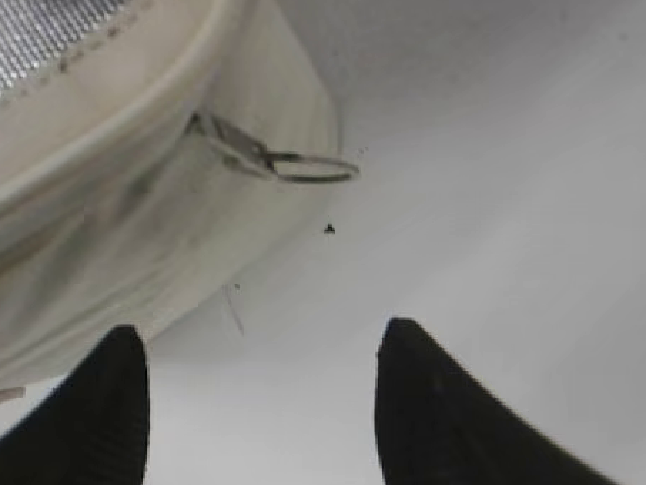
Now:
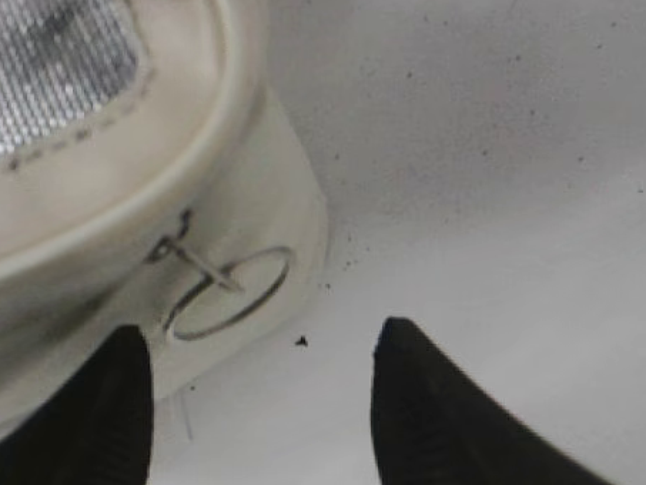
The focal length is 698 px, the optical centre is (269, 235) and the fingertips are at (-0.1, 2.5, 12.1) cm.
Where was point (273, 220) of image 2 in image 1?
[287, 112]
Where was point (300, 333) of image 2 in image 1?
[326, 221]
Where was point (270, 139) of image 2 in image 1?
[269, 26]
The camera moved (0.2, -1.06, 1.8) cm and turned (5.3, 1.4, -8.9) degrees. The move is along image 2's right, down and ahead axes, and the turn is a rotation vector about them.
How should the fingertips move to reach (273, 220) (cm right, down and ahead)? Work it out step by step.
In image 1: (287, 112)
Lens distortion: small
Without the rotation = (287, 112) rotated by (-5.3, -1.4, 8.9) degrees = (283, 180)
Parallax in y = 180 - 220 = -40 px
Pixels from centre = 180 - 235 = -55 px
Depth = (focal length * move down - pixels from centre * move ahead) / parallax = (698 * (-1.06) - (-55) * 1.8) / (-40) = (-739.88 - (-99)) / (-40) = -640.88 / (-40) = 16.0 cm
Right of the camera = (x - centre x) * depth / focal length = (273 - 269) * 16.0 / 698 = 0.1 cm
Down from the camera = (y - centre y) * depth / focal length = (220 - 235) * 16.0 / 698 = -0.3 cm
From the fingertips = (right, down, depth) - fingertips = (0.1, -0.3, 16.0) - (-0.1, 2.5, 12.1) = (0.2, -2.8, 3.9) cm
Between the fingers? no
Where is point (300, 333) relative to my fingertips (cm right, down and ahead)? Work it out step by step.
In image 1: (326, 221)
Lens distortion: small
Without the rotation = (326, 221) rotated by (-5.3, -1.4, 8.9) degrees = (306, 293)
Parallax in y = 293 - 333 = -40 px
Pixels from centre = 293 - 235 = 58 px
Depth = (focal length * move down - pixels from centre * move ahead) / parallax = (698 * (-1.06) - 58 * 1.8) / (-40) = (-739.88 - 104.4) / (-40) = -844.28 / (-40) = 21.1 cm
Right of the camera = (x - centre x) * depth / focal length = (300 - 269) * 21.1 / 698 = 0.9 cm
Down from the camera = (y - centre y) * depth / focal length = (333 - 235) * 21.1 / 698 = 3.0 cm
From the fingertips = (right, down, depth) - fingertips = (0.9, 3.0, 21.1) - (-0.1, 2.5, 12.1) = (1.0, 0.5, 9.0) cm
Between the fingers? no
